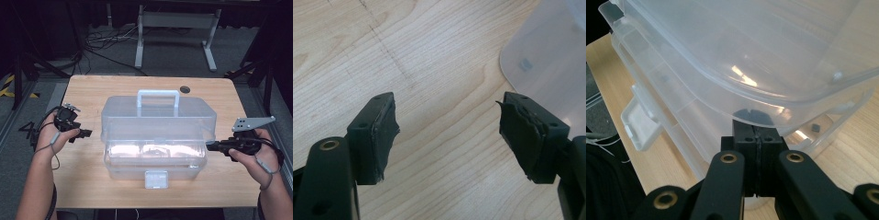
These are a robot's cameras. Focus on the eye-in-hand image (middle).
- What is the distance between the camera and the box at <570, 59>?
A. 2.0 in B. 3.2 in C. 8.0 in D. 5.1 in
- D
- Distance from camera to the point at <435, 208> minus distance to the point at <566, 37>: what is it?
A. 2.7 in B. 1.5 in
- B
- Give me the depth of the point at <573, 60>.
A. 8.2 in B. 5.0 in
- B
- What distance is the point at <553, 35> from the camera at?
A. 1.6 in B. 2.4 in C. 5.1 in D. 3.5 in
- C
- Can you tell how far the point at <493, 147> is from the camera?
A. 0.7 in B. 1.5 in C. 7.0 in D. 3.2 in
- C
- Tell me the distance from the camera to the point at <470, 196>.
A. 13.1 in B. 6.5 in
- B
